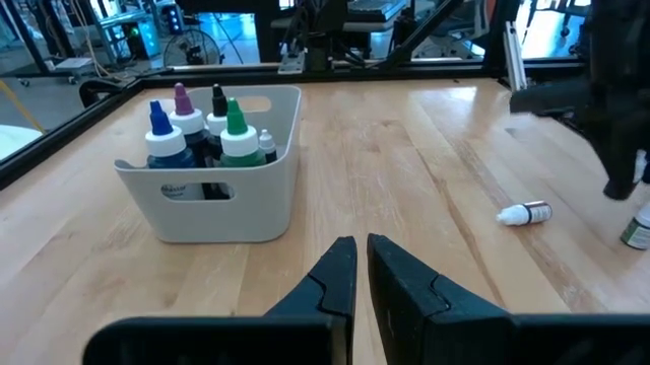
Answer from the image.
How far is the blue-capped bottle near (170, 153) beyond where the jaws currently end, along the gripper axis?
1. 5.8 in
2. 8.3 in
1
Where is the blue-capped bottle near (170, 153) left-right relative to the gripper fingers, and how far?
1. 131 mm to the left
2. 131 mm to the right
1
